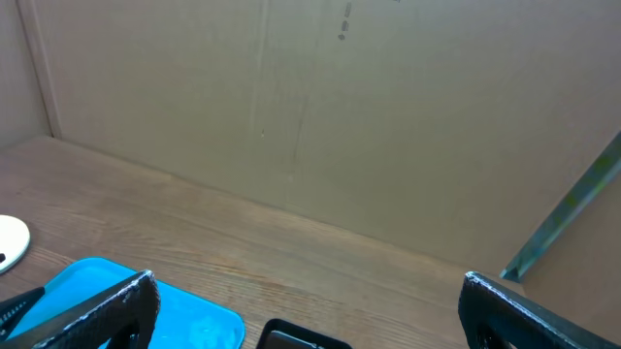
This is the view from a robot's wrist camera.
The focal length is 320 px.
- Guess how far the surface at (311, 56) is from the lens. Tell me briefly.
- Estimated at 29.5 inches.
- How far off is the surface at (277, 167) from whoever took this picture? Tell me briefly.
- Roughly 36.4 inches from the viewpoint.
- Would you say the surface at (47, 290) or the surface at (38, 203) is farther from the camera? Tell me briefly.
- The surface at (38, 203).
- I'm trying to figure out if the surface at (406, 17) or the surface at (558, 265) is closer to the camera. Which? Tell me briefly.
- It looks like the surface at (406, 17) is nearer.
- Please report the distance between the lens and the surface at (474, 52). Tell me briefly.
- 25.9 inches.
